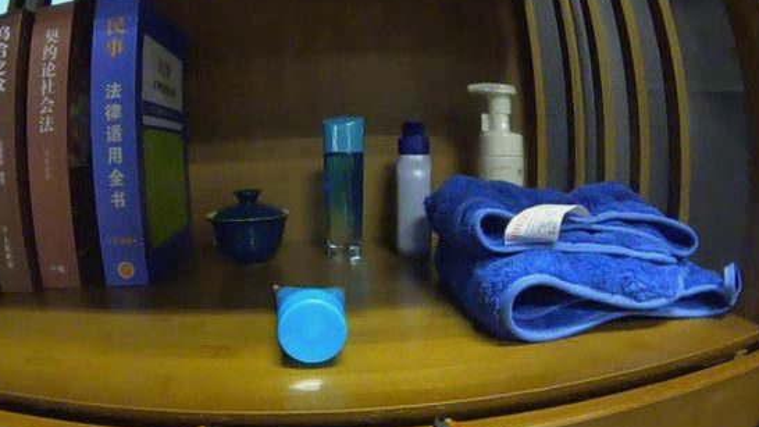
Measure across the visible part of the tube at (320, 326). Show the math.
Physical size: about 3.2 cm
Endpoints: (277, 326), (346, 326)
Size in pixels = 346 - 277 = 69 px
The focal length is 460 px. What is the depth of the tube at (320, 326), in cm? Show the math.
Distance from the camera = focal length * physical size / size in pixels = 460 * 3.2 / 69 = 21.3 cm
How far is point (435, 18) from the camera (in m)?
0.457
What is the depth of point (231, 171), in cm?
49.6
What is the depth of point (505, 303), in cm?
20.7
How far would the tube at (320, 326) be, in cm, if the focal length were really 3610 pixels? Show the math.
Distance from the camera = focal length * physical size / size in pixels = 3610 * 3.2 / 69 = 167.4 cm
